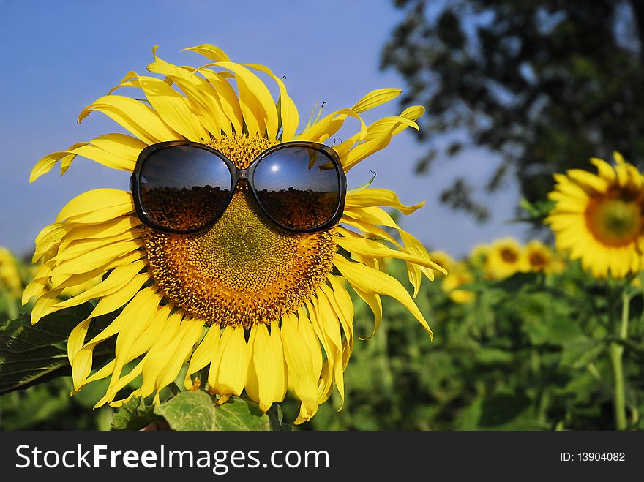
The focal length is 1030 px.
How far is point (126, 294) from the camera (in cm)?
70.5
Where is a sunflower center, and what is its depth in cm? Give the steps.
Pixel: (240, 258)
Opposite edges: (152, 270), (335, 245)
Span in the image = sqrt((335 - 152)^2 + (270 - 245)^2) = 185 px
Physical span: about 12.8 cm
Distance from the camera = focal length * physical span / span in the image = 1030 * 12.8 / 185 = 71.3 cm
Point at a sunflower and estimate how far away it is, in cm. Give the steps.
Pixel: (233, 261)
Opposite edges: (34, 258), (412, 238)
Span in the image = sqrt((412 - 34)^2 + (258 - 238)^2) = 379 px
Physical span: about 26.0 cm
Distance from the camera = focal length * physical span / span in the image = 1030 * 26.0 / 379 = 70.7 cm
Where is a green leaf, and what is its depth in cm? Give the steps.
Pixel: (211, 413)
Opposite edges: (154, 409), (270, 420)
Span in the image = sqrt((270 - 154)^2 + (420 - 409)^2) = 117 px
Physical span: about 7.5 cm
Distance from the camera = focal length * physical span / span in the image = 1030 * 7.5 / 117 = 66.0 cm
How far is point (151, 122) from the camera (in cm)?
69.7
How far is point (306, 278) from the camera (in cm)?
71.6
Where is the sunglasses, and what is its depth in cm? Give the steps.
Pixel: (214, 180)
Opposite edges: (131, 186), (346, 186)
Span in the image = 346 - 131 = 215 px
Physical span: about 14.5 cm
Distance from the camera = focal length * physical span / span in the image = 1030 * 14.5 / 215 = 69.5 cm
